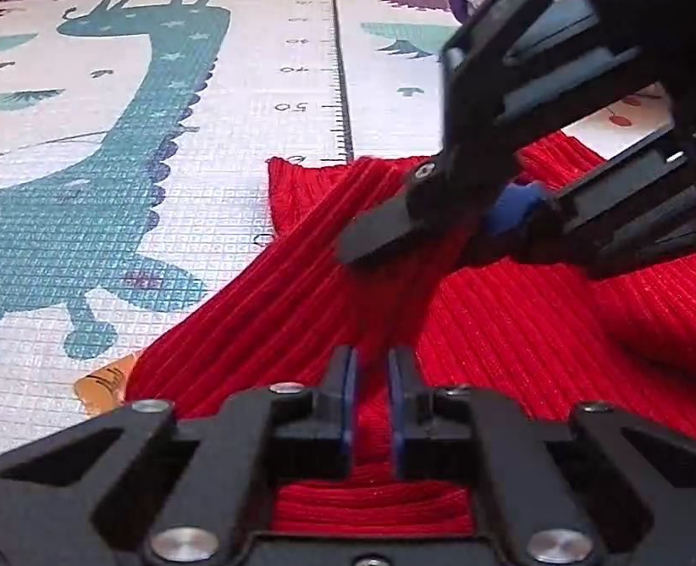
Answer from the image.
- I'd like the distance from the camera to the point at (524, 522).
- 6.6 cm
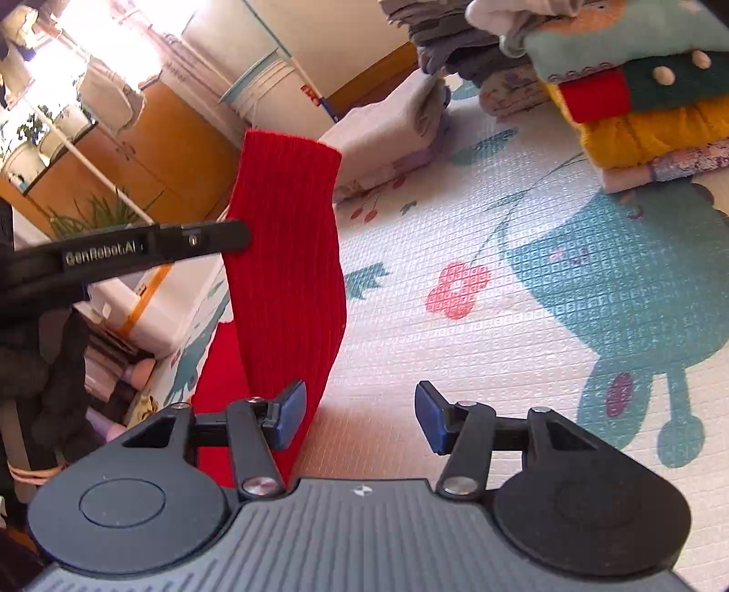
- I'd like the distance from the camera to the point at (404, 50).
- 113.4 cm
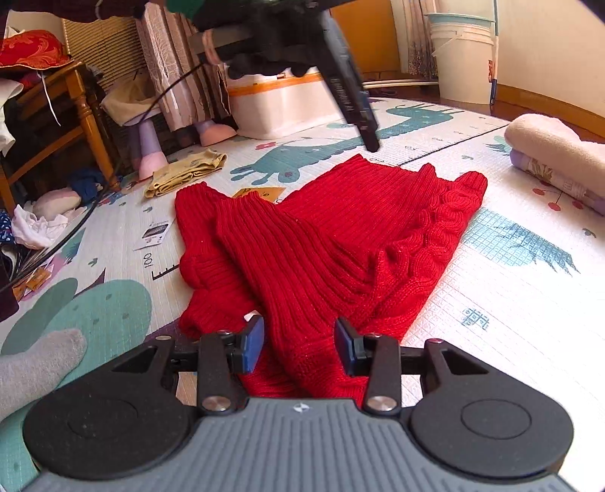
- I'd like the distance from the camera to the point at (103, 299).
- 29.6 cm
